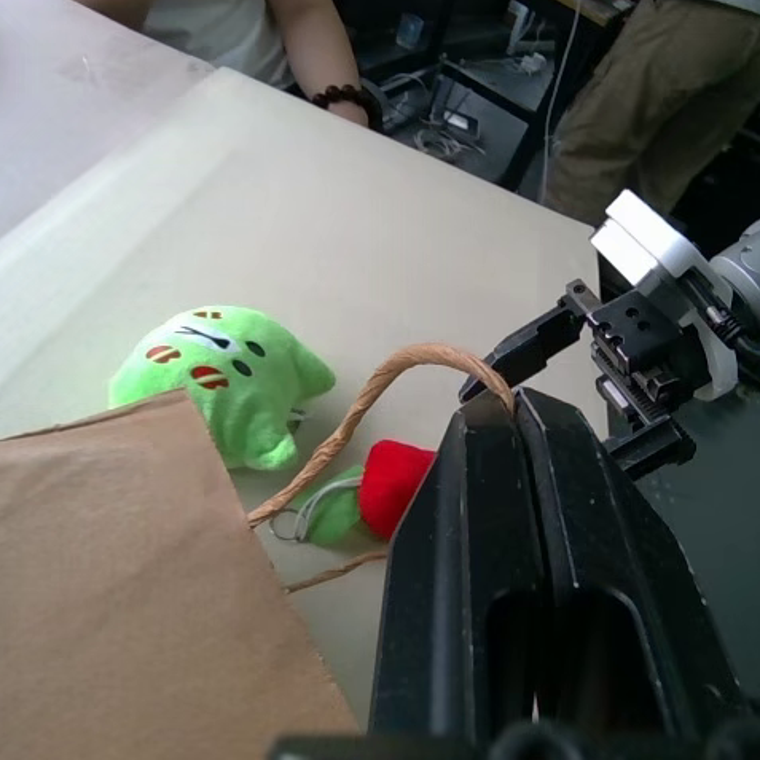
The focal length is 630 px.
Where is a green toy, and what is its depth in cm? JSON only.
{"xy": [247, 373], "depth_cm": 25.8}
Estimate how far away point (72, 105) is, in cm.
41.1
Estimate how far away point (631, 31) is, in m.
0.980
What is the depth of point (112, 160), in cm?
39.1
